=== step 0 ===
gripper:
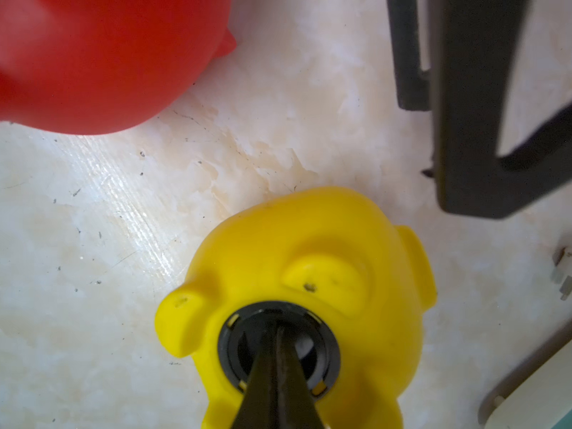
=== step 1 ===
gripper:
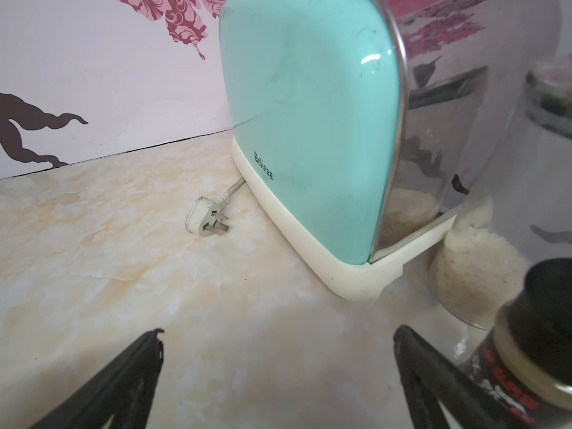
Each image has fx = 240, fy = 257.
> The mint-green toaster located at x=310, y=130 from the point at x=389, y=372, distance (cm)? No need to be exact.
~16 cm
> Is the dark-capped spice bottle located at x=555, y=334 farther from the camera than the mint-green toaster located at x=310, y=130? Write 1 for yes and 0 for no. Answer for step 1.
0
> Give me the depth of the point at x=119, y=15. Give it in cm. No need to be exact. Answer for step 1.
~35 cm
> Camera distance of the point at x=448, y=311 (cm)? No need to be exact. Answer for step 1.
~20 cm
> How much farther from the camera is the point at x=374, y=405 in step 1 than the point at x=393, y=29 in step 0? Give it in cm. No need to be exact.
6 cm
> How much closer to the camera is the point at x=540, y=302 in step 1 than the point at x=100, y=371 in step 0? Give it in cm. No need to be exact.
8 cm
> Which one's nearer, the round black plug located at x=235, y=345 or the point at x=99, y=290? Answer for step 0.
the round black plug located at x=235, y=345
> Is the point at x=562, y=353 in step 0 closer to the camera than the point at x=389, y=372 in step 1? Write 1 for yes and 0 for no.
0
